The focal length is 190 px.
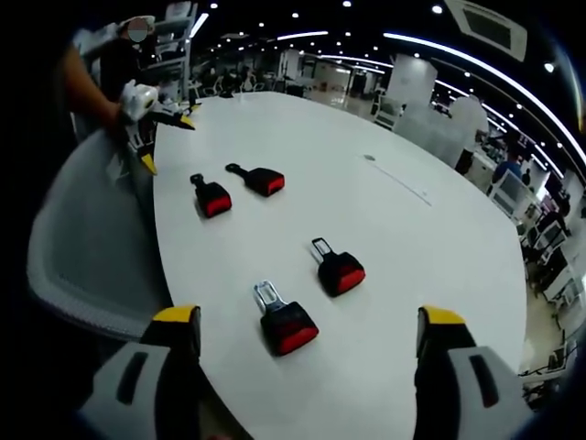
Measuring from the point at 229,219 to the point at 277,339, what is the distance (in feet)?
0.681

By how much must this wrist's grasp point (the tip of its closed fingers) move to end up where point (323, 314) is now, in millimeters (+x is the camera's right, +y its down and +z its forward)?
(26, 46, 88)

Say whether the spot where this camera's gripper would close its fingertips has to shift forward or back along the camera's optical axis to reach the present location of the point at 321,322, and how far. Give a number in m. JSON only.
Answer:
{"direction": "forward", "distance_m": 0.081}

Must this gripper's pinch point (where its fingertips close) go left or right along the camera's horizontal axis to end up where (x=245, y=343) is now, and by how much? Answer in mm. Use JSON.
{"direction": "left", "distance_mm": 61}

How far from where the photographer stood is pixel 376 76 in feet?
12.519

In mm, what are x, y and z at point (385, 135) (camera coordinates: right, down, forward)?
(472, -484, 889)

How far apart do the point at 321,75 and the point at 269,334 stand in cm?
620.4

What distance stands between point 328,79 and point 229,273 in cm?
606.6

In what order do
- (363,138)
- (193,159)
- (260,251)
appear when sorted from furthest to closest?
(363,138) → (193,159) → (260,251)

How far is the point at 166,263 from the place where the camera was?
8.98 inches

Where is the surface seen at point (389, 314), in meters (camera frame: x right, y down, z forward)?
(0.121, 0.119, 0.218)

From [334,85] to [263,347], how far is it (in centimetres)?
605.1

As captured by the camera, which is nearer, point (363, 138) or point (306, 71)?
point (363, 138)

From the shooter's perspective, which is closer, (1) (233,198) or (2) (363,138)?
(1) (233,198)

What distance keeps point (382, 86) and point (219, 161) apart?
5.510 m

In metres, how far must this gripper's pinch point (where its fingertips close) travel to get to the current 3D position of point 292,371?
0.099

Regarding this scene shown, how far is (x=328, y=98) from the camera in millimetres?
4550

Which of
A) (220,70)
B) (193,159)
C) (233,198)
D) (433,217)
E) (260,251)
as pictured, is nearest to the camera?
(260,251)

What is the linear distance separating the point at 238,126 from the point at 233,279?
0.664 m

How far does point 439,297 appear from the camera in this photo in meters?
0.239

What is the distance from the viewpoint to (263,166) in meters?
0.446

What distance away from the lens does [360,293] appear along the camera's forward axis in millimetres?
239

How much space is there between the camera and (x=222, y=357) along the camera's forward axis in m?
0.159

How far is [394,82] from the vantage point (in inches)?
142.20

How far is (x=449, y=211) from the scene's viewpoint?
0.435m

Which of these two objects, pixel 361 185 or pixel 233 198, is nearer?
pixel 233 198

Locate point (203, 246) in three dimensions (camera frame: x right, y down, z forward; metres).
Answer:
(-0.140, 0.031, 0.262)
